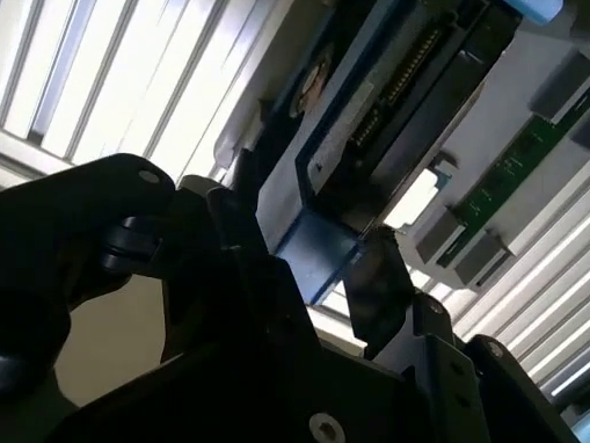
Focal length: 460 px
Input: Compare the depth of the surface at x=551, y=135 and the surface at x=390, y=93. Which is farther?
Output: surface at x=551, y=135
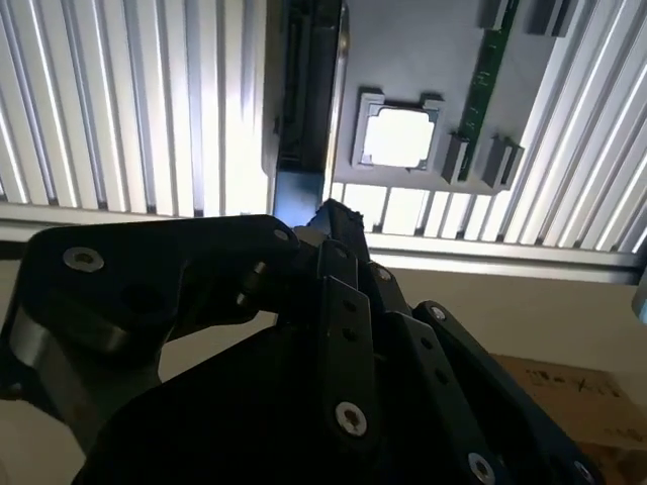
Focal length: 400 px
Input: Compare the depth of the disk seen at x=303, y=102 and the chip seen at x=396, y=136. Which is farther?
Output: chip
